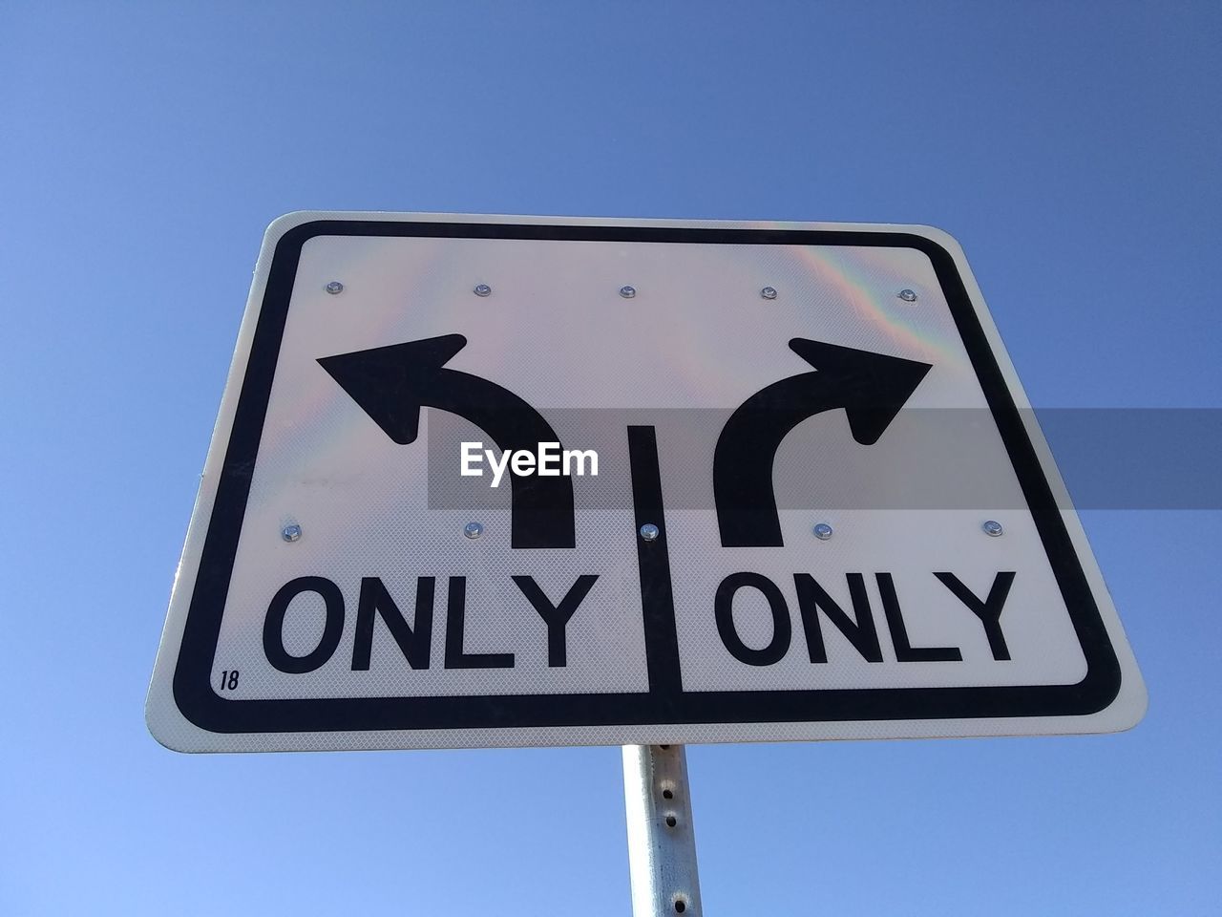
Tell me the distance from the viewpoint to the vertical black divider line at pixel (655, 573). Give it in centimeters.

About 115.6 centimeters.

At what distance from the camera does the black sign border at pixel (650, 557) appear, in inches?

About 46.0 inches.

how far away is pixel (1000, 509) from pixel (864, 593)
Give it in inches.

About 7.5 inches, straight-line.

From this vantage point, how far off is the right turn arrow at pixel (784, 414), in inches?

Roughly 51.8 inches from the viewpoint.

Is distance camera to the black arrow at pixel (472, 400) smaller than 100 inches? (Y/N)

Y

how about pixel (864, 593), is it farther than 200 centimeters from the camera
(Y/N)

N

